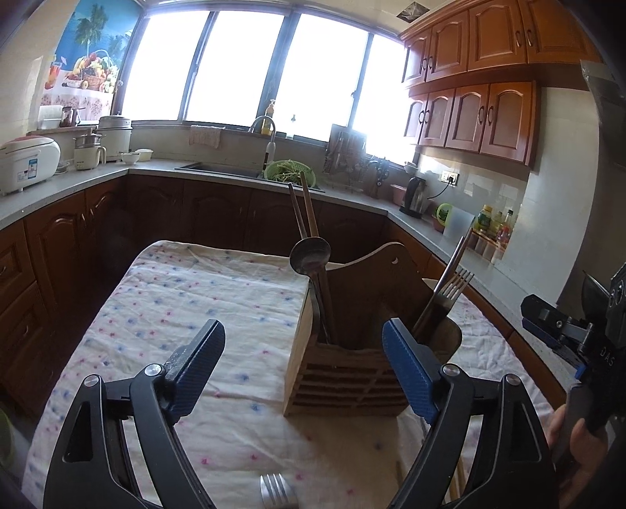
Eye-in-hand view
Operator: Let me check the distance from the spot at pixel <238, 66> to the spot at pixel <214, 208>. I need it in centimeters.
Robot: 125.5 centimetres
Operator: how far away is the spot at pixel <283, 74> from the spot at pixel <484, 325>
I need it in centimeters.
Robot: 193.6 centimetres
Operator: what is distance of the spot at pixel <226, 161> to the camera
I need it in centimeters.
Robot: 151.1 centimetres
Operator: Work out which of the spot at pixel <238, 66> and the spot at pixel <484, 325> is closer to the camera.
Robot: The spot at pixel <484, 325>
